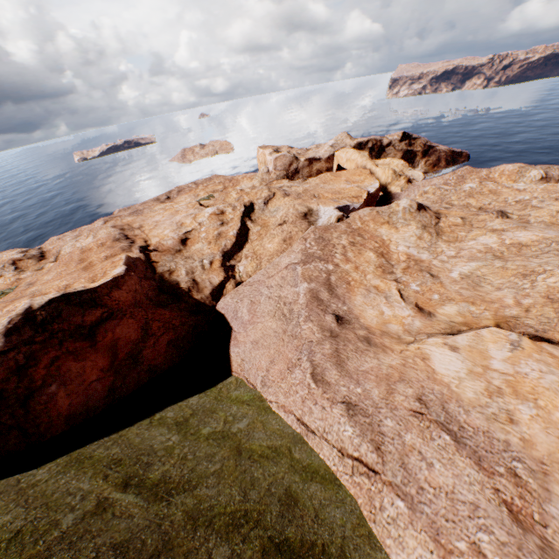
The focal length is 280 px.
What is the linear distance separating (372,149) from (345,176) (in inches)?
869

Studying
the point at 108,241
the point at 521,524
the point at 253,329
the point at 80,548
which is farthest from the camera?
the point at 108,241

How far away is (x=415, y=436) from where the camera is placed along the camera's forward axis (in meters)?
13.0

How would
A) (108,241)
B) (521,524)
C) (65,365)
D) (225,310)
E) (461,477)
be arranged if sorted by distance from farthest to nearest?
1. (108,241)
2. (225,310)
3. (65,365)
4. (461,477)
5. (521,524)

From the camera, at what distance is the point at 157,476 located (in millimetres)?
11881

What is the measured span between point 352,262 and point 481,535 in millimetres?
19357

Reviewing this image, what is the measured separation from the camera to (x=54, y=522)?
9.39 m

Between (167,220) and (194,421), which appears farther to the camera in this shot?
(167,220)

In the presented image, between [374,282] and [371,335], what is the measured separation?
5950 millimetres

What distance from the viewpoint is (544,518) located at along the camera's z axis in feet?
32.6

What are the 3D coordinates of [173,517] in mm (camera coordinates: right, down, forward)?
(-3891, 8749, 10293)

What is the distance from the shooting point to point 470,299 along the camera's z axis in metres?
20.9

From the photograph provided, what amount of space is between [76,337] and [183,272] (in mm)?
14667

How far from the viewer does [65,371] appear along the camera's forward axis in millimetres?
15264

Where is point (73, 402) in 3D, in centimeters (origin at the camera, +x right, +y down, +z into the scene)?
(-1100, 657, 1493)

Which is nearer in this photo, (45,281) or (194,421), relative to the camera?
(194,421)

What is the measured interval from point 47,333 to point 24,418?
4.31 metres

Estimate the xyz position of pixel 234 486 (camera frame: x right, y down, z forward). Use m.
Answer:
(-1.92, 8.77, 11.84)

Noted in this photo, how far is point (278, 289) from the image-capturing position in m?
25.1

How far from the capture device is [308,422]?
14988mm

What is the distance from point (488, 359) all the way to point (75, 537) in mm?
19822

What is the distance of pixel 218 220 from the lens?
3953 centimetres

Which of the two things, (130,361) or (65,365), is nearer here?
(65,365)
